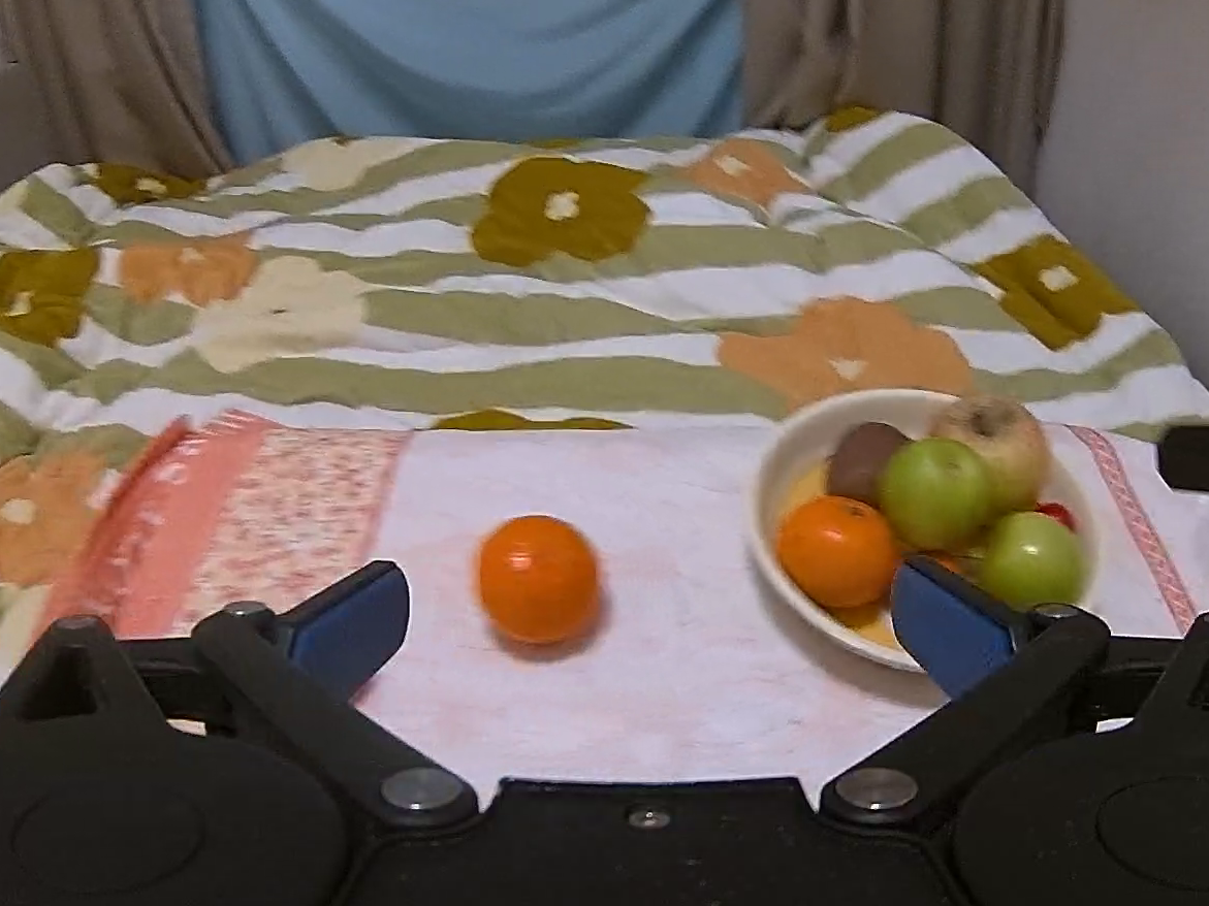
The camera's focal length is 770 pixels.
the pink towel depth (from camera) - 0.343 meters
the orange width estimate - 0.060 meters
